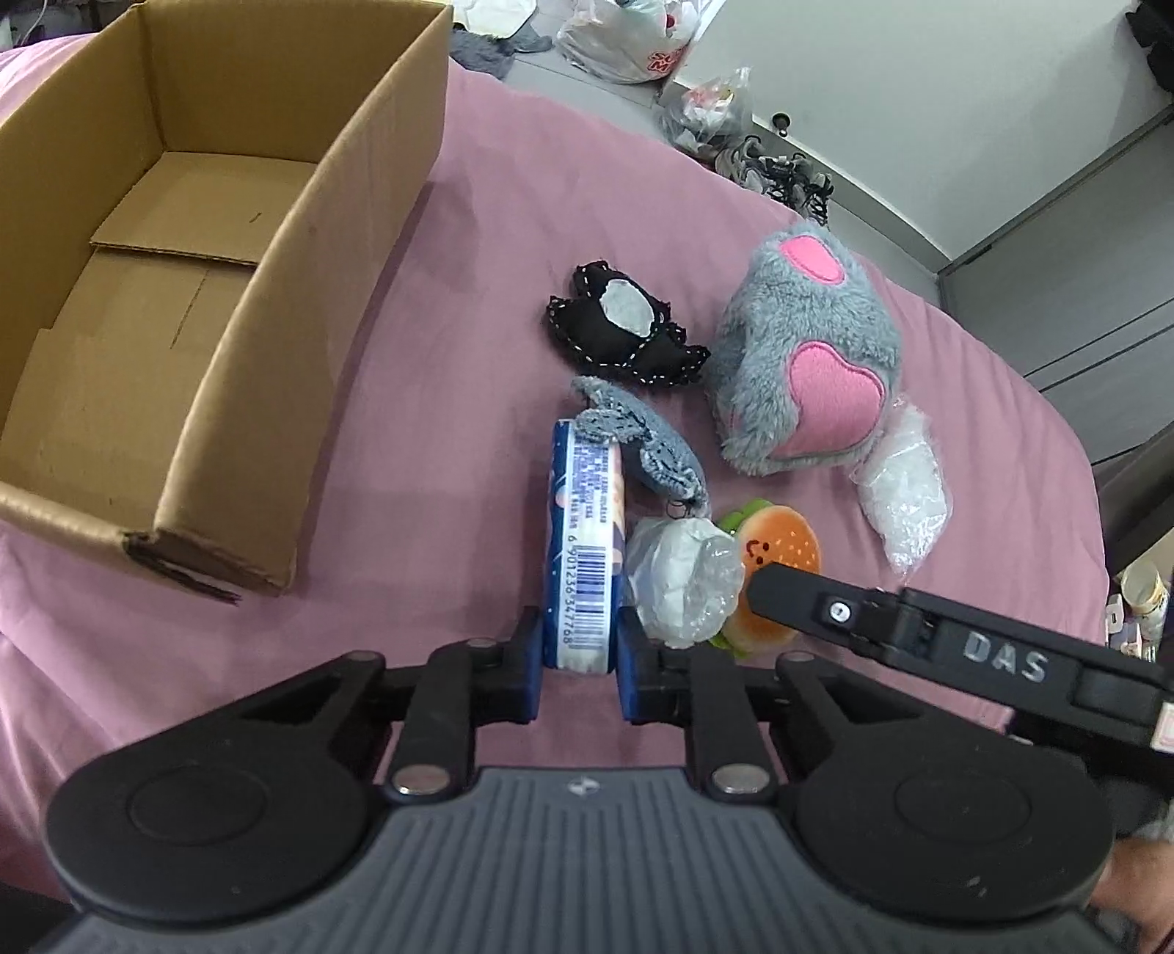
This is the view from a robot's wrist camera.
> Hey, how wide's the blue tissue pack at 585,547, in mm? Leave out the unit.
19
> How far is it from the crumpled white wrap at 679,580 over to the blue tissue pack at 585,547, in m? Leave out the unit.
0.035
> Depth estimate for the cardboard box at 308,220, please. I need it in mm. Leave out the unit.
95
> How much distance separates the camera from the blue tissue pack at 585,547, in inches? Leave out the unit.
5.6
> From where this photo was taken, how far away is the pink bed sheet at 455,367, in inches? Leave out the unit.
7.6
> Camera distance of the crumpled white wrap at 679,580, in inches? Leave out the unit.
6.3
